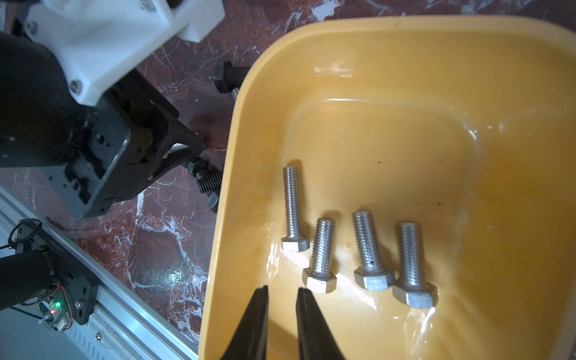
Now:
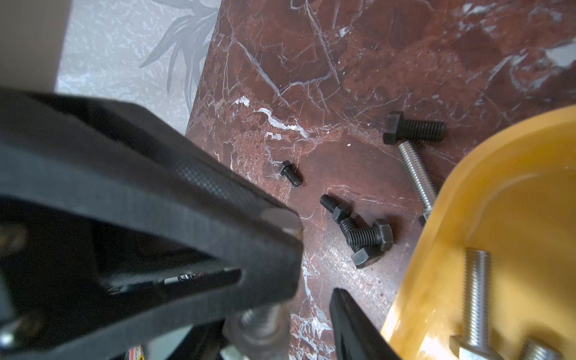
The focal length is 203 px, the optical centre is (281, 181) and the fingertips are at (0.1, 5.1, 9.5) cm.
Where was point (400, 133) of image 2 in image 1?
[228, 79]
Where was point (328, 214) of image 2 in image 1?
[187, 172]
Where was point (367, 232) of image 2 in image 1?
[217, 176]
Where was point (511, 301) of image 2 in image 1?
[313, 200]
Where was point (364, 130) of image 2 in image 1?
[206, 84]
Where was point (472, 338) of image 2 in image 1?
[291, 232]
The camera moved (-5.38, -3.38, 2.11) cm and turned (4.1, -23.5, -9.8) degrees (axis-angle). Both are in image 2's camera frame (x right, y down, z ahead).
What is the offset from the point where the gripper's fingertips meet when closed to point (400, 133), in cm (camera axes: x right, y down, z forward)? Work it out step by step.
In image 1: (228, 79)
Lens distortion: small
With the camera's turn undone = (228, 79) rotated by (-4.1, 23.5, 9.8) degrees = (329, 97)
Parallax in x = 329 − 400 = -71 px
Pixels from centre = 329 − 281 = 48 px
Depth = (focal length × move right − pixels from centre × move ahead) / parallax = (203 × (-5.38) − 48 × 2.11) / (-71) = (-1092.14 − 101.28) / (-71) = -1193.42 / (-71) = 16.8 cm
Right of the camera ≈ 10.0 cm
Down from the camera ≈ -3.7 cm
From the fingertips = (right, down, depth) − fingertips = (10.0, -3.7, 16.8) − (0.1, 5.1, 9.5) = (9.9, -8.8, 7.3) cm
Between the fingers? no
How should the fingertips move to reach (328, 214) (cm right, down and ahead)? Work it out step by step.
In image 1: (187, 172)
Lens distortion: small
With the camera's turn undone = (187, 172) rotated by (-4.1, 23.5, 9.8) degrees = (277, 179)
Parallax in x = 277 − 328 = -51 px
Pixels from centre = 277 − 281 = -4 px
Depth = (focal length × move right − pixels from centre × move ahead) / parallax = (203 × (-5.38) − (-4) × 2.11) / (-51) = (-1092.14 − (-8.44)) / (-51) = -1083.7 / (-51) = 21.2 cm
Right of the camera ≈ 5.0 cm
Down from the camera ≈ 3.3 cm
From the fingertips = (right, down, depth) − fingertips = (5.0, 3.3, 21.2) − (0.1, 5.1, 9.5) = (4.9, -1.8, 11.7) cm
Between the fingers? no
